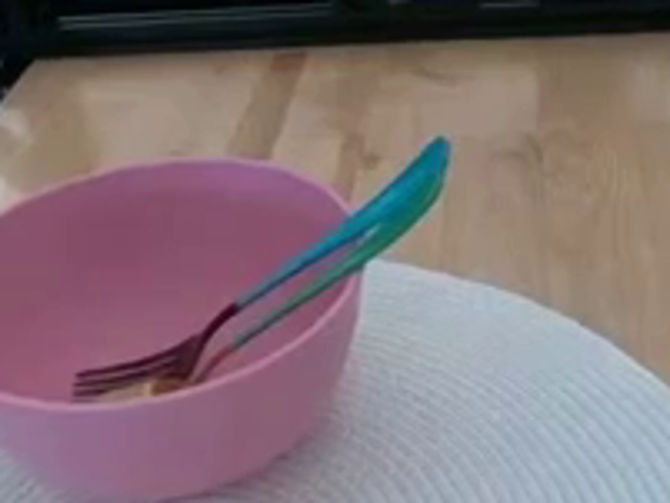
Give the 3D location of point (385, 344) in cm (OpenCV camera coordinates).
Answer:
(2.0, 3.8, 42.6)

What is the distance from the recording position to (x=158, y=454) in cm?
32.0

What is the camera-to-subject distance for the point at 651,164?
1.742ft

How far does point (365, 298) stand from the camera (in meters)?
0.455

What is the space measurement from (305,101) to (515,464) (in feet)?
1.058

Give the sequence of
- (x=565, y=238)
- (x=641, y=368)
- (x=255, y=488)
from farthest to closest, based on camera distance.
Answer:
(x=565, y=238) > (x=641, y=368) > (x=255, y=488)

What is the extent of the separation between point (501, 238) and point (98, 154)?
9.38 inches

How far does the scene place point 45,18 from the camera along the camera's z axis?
72.6 centimetres

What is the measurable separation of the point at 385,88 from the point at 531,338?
0.258 metres

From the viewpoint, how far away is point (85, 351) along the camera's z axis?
1.348 feet

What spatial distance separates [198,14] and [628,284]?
0.375 meters

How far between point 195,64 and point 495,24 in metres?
0.187

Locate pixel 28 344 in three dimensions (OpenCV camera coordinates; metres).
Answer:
(-0.110, 0.034, 0.389)

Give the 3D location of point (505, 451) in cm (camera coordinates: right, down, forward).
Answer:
(5.9, 7.0, 36.7)

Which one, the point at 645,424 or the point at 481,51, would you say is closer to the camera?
the point at 645,424

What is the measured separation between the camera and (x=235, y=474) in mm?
336

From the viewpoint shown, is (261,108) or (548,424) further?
(261,108)

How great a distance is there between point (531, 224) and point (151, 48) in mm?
323

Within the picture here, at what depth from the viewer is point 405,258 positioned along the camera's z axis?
484mm

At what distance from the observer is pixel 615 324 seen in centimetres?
42.6

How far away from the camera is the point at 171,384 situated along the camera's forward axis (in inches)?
15.55

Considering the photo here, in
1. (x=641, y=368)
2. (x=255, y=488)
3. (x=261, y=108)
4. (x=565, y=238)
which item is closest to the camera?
(x=255, y=488)

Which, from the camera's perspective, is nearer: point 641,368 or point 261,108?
point 641,368
